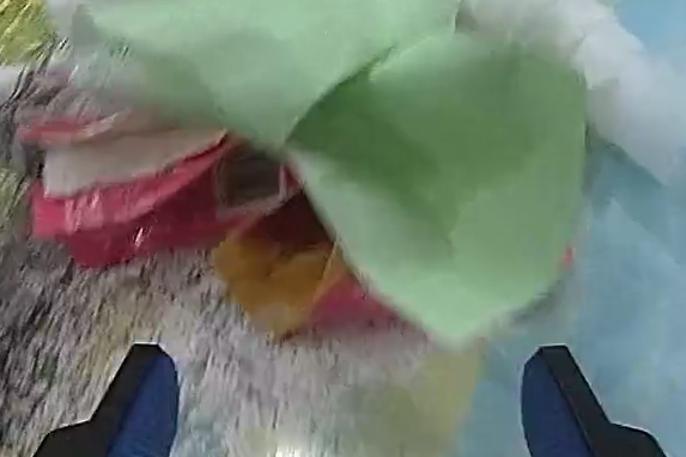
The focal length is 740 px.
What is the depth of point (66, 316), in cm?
18.7
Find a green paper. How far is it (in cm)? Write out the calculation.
Pixel: (457, 192)
Endpoints: (344, 256), (585, 95)
Apparent span = √((585 − 344)² + (256 − 95)²) = 290 px
Real span ≈ 4.9 cm
Depth = focal length × real span ÷ apparent span = 740 × 4.9 ÷ 290 = 12.5 cm
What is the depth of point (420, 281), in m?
0.123
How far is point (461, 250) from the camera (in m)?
0.123
